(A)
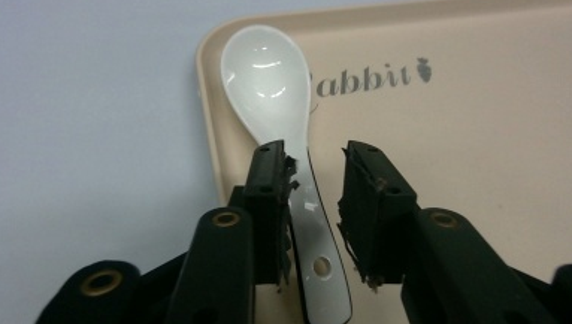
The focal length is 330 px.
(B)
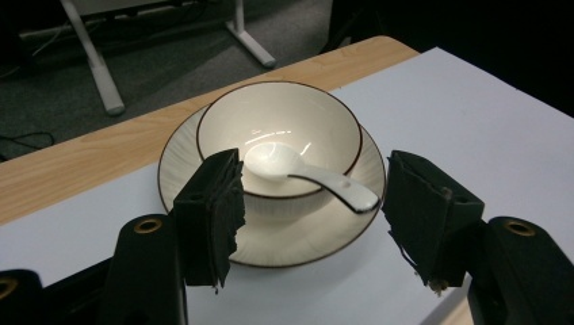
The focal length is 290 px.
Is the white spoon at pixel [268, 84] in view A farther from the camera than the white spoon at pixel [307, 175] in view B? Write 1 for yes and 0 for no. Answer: 0
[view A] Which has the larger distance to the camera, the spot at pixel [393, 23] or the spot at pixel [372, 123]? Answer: spot at pixel [393, 23]
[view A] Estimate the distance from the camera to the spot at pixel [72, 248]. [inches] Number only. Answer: 4.9
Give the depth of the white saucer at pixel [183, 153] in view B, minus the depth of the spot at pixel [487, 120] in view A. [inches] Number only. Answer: 3.0
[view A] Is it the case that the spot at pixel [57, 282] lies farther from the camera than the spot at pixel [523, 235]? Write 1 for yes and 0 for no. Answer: 0
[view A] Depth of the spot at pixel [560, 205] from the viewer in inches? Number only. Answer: 5.8
